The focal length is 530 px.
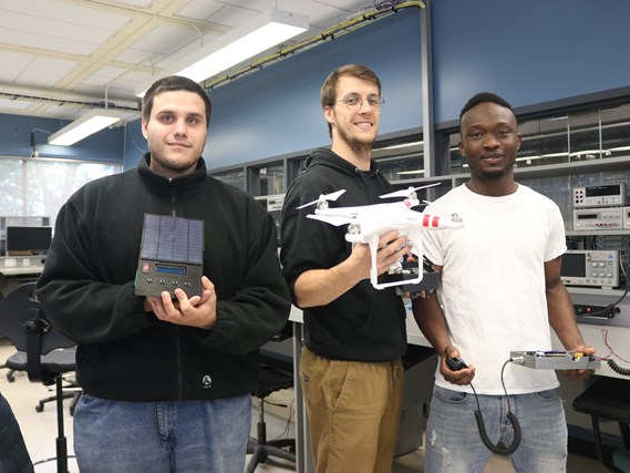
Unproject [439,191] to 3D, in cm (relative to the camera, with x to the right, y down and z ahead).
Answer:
(82, -30, 348)

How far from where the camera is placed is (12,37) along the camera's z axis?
15.9 feet

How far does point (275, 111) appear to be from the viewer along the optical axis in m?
5.47

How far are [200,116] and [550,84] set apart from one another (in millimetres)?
2623

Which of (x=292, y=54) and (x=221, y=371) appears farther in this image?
(x=292, y=54)

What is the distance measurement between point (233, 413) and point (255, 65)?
4.53 meters

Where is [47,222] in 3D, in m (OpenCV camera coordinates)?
(-3.80, -0.20, 7.64)

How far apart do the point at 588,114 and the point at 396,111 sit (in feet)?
4.73

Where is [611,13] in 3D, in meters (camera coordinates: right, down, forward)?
(1.63, -1.22, 2.88)

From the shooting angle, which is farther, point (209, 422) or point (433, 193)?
point (433, 193)

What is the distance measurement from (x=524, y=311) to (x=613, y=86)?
2.17m

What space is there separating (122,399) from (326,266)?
587 millimetres

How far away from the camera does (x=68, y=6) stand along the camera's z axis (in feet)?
13.7

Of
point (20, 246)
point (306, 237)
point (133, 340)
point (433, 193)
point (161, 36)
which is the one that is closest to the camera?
point (133, 340)

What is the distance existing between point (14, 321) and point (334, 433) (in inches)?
82.3

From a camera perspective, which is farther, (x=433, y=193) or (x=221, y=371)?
(x=433, y=193)

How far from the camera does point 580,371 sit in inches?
54.4

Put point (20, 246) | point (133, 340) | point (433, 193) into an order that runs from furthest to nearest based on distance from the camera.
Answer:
point (20, 246) > point (433, 193) > point (133, 340)

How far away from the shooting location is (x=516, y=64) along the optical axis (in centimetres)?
330

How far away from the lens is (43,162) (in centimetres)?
794

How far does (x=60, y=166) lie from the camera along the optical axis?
8088 millimetres

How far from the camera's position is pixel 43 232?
704cm

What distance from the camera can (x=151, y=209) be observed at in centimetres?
121
